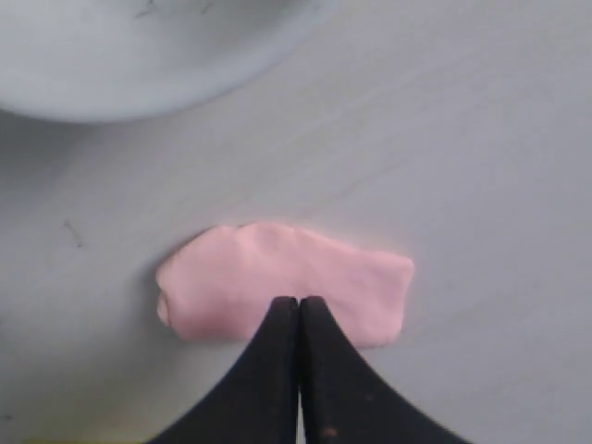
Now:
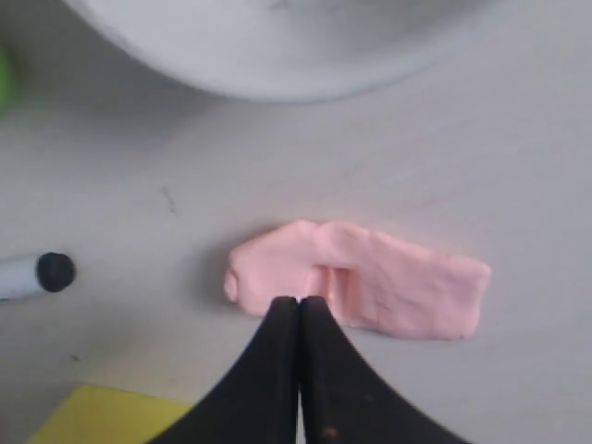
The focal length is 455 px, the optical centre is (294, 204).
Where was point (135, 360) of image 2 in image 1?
[76, 406]
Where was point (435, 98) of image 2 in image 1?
[327, 87]
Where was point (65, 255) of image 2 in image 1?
out of view
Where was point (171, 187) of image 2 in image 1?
[75, 221]
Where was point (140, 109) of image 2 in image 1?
[24, 144]
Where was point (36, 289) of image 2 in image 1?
out of view
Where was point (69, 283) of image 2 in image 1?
out of view
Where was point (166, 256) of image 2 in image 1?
[85, 294]
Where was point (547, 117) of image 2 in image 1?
[442, 90]
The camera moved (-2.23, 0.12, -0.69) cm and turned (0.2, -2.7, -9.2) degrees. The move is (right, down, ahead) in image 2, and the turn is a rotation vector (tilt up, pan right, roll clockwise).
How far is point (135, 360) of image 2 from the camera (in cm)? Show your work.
In image 1: (76, 406)
Lens distortion: small
Corrected for the turn = (76, 406) rotated by (-0.2, 2.7, 9.2) degrees = (73, 368)
Parallax in x = 73 - 135 = -62 px
Pixels from centre = 73 - 294 = -221 px
Depth = (focal length * move right - pixels from centre * move ahead) / parallax = (455 * (-2.23) - (-221) * (-0.69)) / (-62) = (-1014.65 - 152.49) / (-62) = -1167.14 / (-62) = 18.8 cm
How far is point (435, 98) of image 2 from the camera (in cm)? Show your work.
In image 1: (327, 87)
Lens distortion: small
Corrected for the turn = (327, 87) rotated by (-0.2, 2.7, 9.2) degrees = (367, 97)
Parallax in x = 367 - 435 = -68 px
Pixels from centre = 367 - 294 = 73 px
Depth = (focal length * move right - pixels from centre * move ahead) / parallax = (455 * (-2.23) - 73 * (-0.69)) / (-68) = (-1014.65 - (-50.37)) / (-68) = -964.28 / (-68) = 14.2 cm
